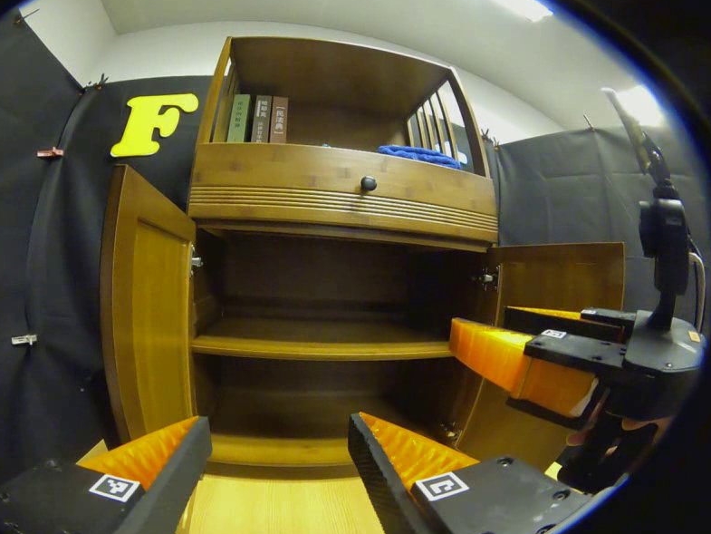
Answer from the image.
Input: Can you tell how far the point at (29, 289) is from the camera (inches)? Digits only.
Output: 18.2
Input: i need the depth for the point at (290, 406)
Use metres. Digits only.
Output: 0.741
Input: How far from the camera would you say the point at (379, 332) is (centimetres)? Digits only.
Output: 66.4
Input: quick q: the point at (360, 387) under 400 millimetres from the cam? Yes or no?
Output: no
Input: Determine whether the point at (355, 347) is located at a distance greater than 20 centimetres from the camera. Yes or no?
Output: yes
